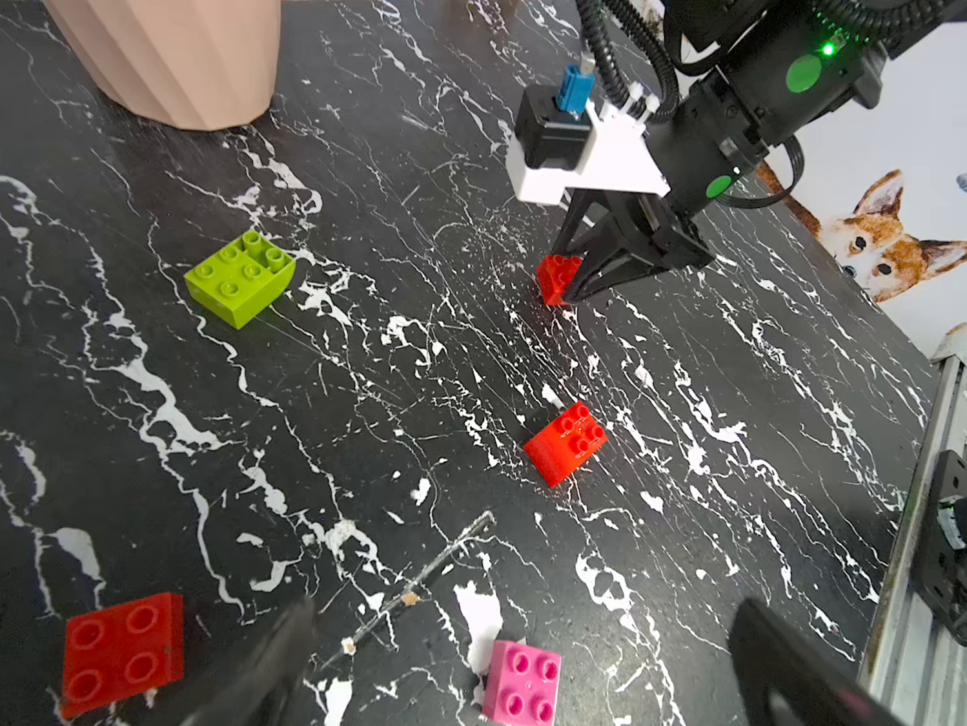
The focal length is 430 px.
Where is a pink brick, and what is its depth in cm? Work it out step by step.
Pixel: (523, 679)
Endpoints: (488, 680), (557, 692)
Span in the image = sqrt((557 - 488)**2 + (692 - 680)**2) = 70 px
Real span ~ 3.5 cm
Depth = focal length * real span / span in the image = 430 * 3.5 / 70 = 21.5 cm
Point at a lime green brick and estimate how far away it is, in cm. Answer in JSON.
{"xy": [239, 281], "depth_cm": 24.5}
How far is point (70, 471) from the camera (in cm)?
19.7
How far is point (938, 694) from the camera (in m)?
0.338
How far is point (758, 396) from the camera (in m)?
0.408
